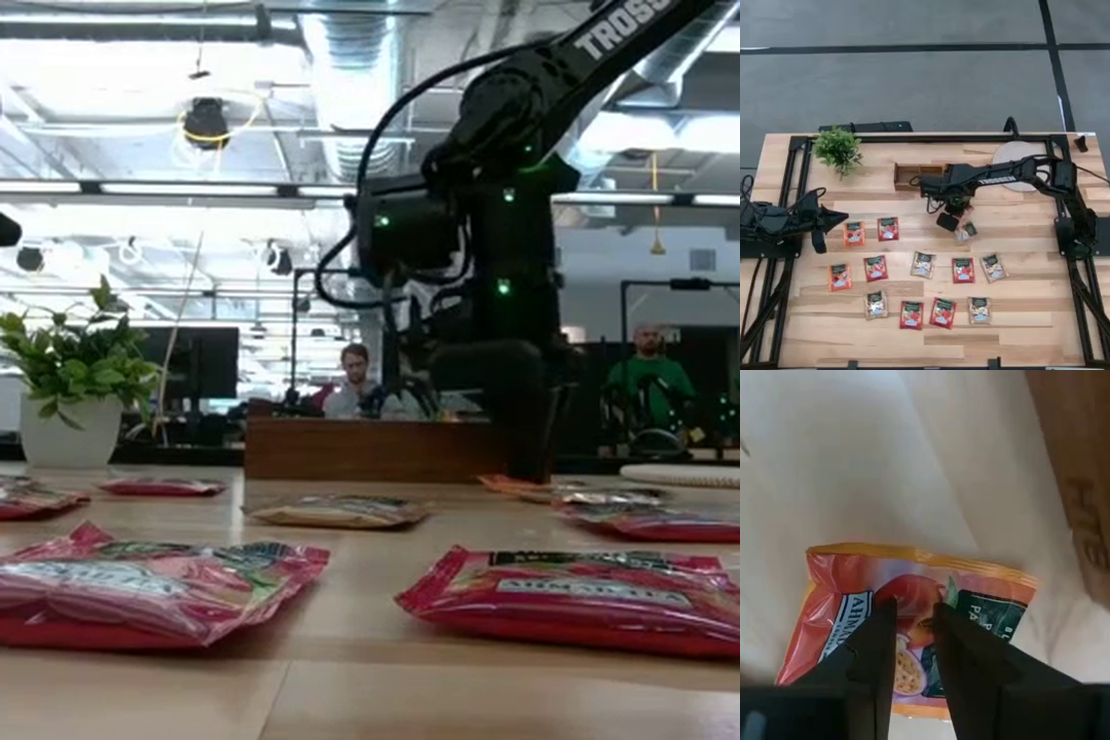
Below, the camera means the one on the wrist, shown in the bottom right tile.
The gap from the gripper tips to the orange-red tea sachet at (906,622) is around 1.0 centimetres.
